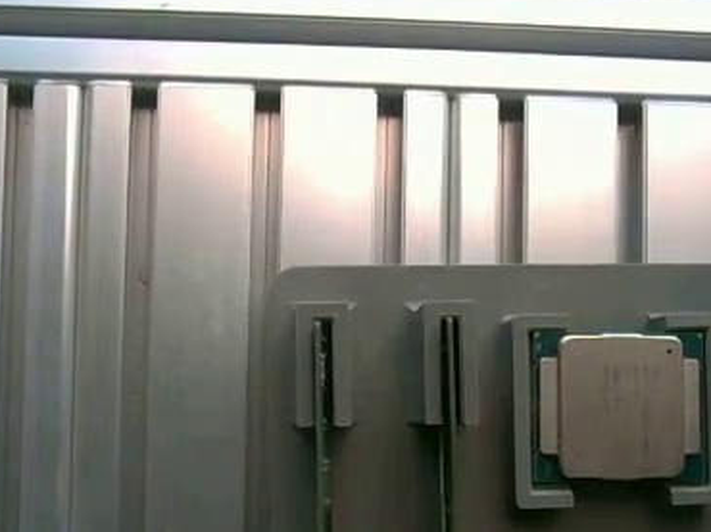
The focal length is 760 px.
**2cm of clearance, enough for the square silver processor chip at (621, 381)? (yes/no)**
No

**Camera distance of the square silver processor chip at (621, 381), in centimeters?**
Somewhere near 22.4cm.

